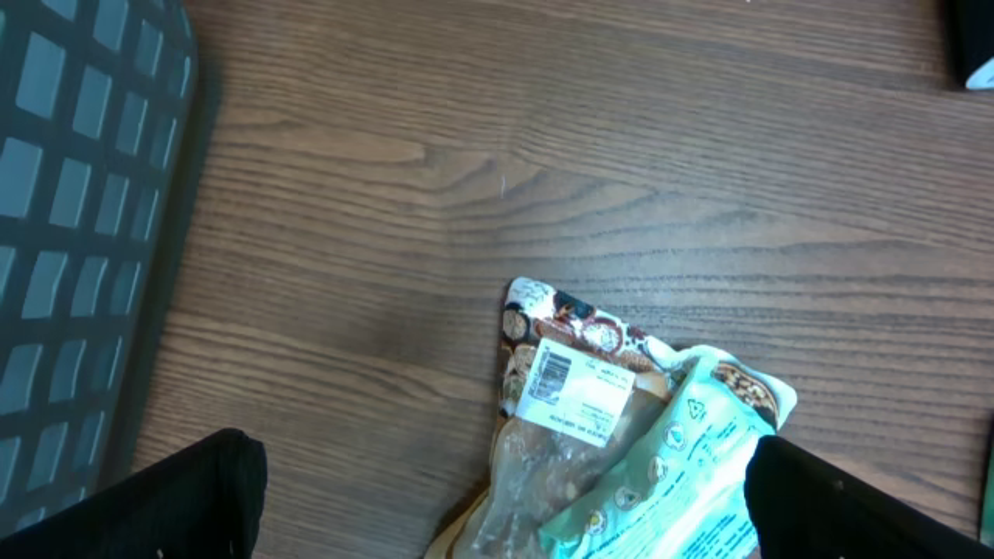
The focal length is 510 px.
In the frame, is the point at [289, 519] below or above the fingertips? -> Below.
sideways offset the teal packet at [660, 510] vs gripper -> Right by 2.8 in.
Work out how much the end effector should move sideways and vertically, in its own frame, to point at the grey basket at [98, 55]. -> Left by 6.0 in / up by 2.6 in.
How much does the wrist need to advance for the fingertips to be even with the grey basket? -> ~5.4 in.
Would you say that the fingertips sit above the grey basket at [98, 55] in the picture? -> No.
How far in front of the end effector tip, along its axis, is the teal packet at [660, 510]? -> ~3.3 in.
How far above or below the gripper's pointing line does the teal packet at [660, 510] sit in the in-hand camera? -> Down by 4.6 in.
